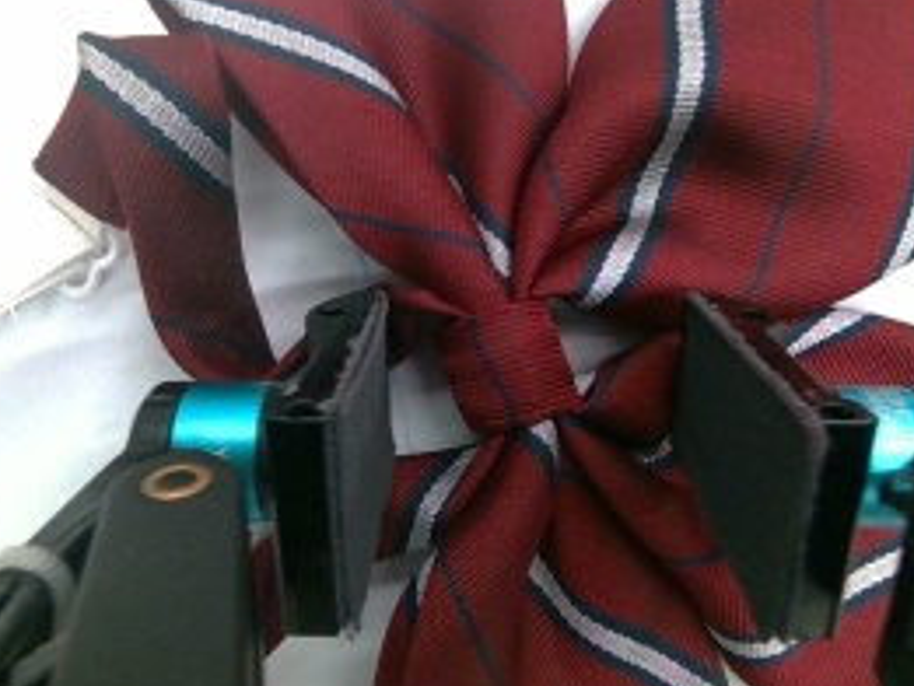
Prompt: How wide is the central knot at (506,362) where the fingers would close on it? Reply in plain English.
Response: I'd put it at 15 millimetres.

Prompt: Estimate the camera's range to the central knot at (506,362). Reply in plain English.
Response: Depth: 97 millimetres.

